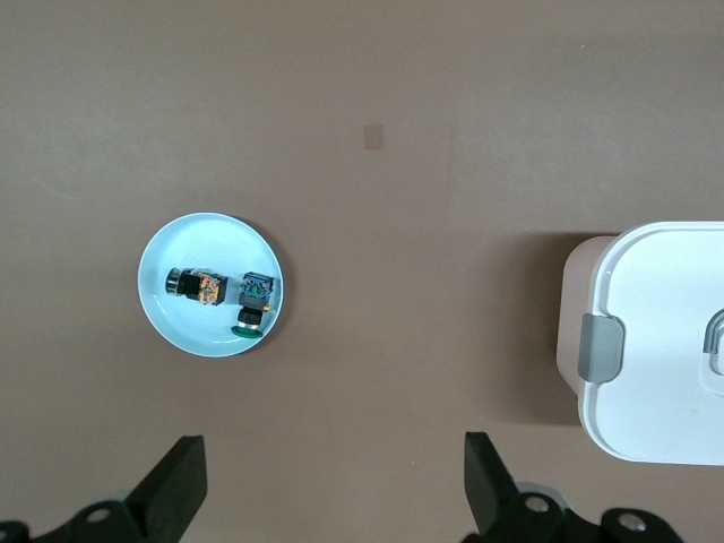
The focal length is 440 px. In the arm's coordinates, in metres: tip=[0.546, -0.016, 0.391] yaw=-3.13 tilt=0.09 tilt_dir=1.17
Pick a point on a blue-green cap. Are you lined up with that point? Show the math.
Blue-green cap: pixel (256, 306)
Spot straight below the gripper: (369, 271)
Offset right in the image ≈ -0.138 m
Offset up in the image ≈ -0.035 m
Image right, in the arm's axes = (cos(yaw), sin(yaw)) = (cos(-3.13), sin(-3.13)) = (-1.000, -0.012)
Image up, in the arm's axes = (-sin(yaw), cos(yaw)) = (0.012, -1.000)
Move = offset right × image right + offset up × image up = -0.138 × (-1.000, -0.012) + (-0.035) × (0.012, -1.000) = (0.138, 0.037) m
Goal = tip + move = (0.546, -0.016) + (0.138, 0.037) = (0.684, 0.021) m
Distance to move = √(0.138² + 0.037²) = 0.143 m
Lined up (within 0.02 m)? 0.143 ≥ 0.02, so no
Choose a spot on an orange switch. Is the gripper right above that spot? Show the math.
Orange switch: pixel (195, 285)
Spot straight below the gripper: (369, 271)
Offset right in the image ≈ -0.212 m
Offset up in the image ≈ -0.010 m
Image right, in the arm's axes = (cos(yaw), sin(yaw)) = (cos(-3.13), sin(-3.13)) = (-1.000, -0.012)
Image up, in the arm's axes = (-sin(yaw), cos(yaw)) = (0.012, -1.000)
Move = offset right × image right + offset up × image up = -0.212 × (-1.000, -0.012) + (-0.010) × (0.012, -1.000) = (0.212, 0.013) m
Goal = tip + move = (0.546, -0.016) + (0.212, 0.013) = (0.758, -0.003) m
Distance to move = √(0.212² + 0.013²) = 0.212 m
Lined up (within 0.02 m)? 0.212 ≥ 0.02, so no
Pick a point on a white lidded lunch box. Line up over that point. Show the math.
White lidded lunch box: pixel (668, 339)
Spot straight below the gripper: (369, 271)
Offset right in the image ≈ 0.282 m
Offset up in the image ≈ -0.045 m
Image right, in the arm's axes = (cos(yaw), sin(yaw)) = (cos(-3.13), sin(-3.13)) = (-1.000, -0.012)
Image up, in the arm's axes = (-sin(yaw), cos(yaw)) = (0.012, -1.000)
Move = offset right × image right + offset up × image up = 0.282 × (-1.000, -0.012) + (-0.045) × (0.012, -1.000) = (-0.283, 0.042) m
Goal = tip + move = (0.546, -0.016) + (-0.283, 0.042) = (0.263, 0.026) m
Distance to move = √((-0.283)² + 0.042²) = 0.286 m
Lined up before the move (within 0.02 m)? 0.286 ≥ 0.02, so no
